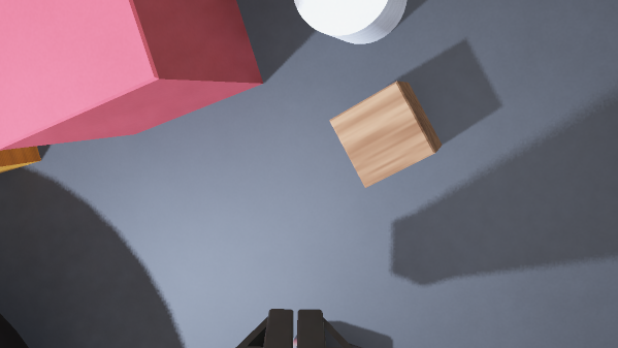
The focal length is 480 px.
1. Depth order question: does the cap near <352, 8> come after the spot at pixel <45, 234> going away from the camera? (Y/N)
N
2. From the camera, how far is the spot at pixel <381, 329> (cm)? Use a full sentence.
In camera coordinates, the spot at pixel <381, 329> has a depth of 15.6 centimeters.
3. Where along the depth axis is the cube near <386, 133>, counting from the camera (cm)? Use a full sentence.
Looking through the camera, the cube near <386, 133> is about 12.4 centimeters away.
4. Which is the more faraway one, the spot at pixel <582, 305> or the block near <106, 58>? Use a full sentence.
Of the spot at pixel <582, 305> and the block near <106, 58>, the more remote from the camera is the spot at pixel <582, 305>.
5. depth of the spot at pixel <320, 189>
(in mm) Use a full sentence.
From where the picture was taken, the spot at pixel <320, 189> is about 155 millimeters away.
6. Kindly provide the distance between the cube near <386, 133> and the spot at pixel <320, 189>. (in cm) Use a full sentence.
Measured point to point, the cube near <386, 133> and the spot at pixel <320, 189> are 3.8 centimeters apart.
